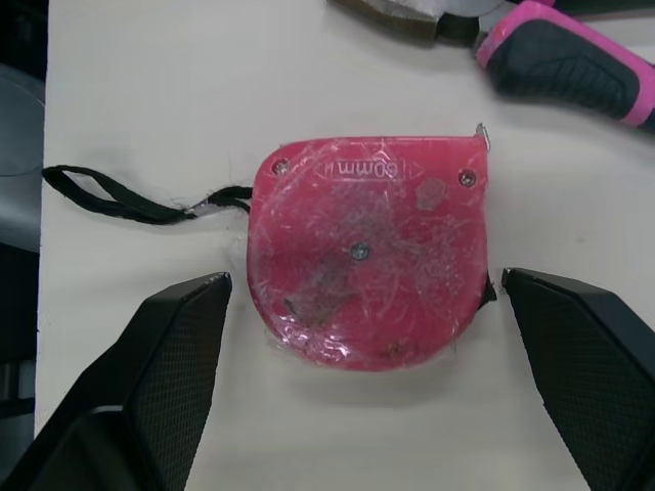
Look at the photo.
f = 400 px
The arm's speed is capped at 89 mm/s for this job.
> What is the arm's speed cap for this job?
The arm's speed is capped at 89 mm/s.
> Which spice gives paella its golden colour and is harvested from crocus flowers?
The spice is saffron.
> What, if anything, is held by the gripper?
Nothing yet
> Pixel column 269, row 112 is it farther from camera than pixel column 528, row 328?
Yes.
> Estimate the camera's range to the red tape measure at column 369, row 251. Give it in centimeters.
Roughly 9.2 cm.
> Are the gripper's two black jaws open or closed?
The gripper is open.
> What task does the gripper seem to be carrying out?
Picking up a tape measure
